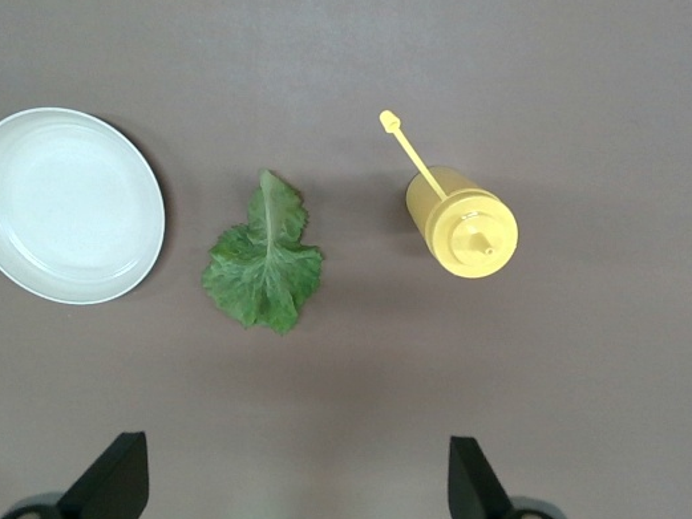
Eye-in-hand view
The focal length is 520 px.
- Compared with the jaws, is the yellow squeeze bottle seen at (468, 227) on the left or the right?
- right
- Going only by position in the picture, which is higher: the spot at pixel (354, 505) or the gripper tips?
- the gripper tips
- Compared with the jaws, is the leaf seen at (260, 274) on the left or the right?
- left
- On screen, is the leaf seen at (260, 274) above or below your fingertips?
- above
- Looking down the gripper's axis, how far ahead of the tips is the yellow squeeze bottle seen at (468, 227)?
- 7.9 in
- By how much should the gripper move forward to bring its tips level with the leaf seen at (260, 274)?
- 14.6 in
